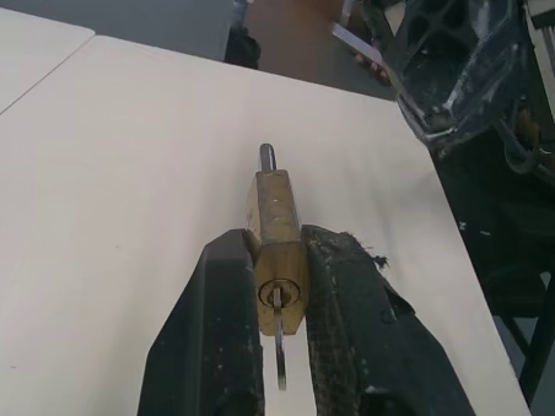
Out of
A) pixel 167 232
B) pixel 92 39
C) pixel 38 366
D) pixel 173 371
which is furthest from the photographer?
pixel 92 39

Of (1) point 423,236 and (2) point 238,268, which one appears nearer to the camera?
(2) point 238,268

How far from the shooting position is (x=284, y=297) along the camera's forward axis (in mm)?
95

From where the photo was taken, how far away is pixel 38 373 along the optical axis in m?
0.21

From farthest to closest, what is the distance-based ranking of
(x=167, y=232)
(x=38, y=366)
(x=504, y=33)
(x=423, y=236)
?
(x=423, y=236)
(x=167, y=232)
(x=38, y=366)
(x=504, y=33)

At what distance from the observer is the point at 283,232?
9.3 centimetres

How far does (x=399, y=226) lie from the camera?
379 millimetres

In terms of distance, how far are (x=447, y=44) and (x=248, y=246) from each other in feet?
0.23

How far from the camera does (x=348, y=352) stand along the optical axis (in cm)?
6.5

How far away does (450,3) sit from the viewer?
12.1 centimetres

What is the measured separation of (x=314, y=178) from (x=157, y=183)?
5.13 inches

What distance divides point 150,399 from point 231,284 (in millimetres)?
21

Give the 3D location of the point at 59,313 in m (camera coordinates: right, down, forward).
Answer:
(-0.111, 0.054, 0.238)

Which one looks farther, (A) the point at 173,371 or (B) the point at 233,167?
(B) the point at 233,167

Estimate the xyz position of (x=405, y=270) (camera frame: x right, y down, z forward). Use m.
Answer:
(0.087, 0.043, 0.341)

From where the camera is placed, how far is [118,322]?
24.5cm

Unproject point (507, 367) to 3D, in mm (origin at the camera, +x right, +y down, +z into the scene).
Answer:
(135, 94, 298)

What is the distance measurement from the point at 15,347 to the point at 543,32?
9.48 inches

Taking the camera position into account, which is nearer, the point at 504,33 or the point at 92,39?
the point at 504,33

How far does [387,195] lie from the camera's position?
1.343 feet

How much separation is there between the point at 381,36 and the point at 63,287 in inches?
7.97

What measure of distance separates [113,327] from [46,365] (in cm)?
3.7

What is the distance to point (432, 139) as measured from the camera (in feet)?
0.42
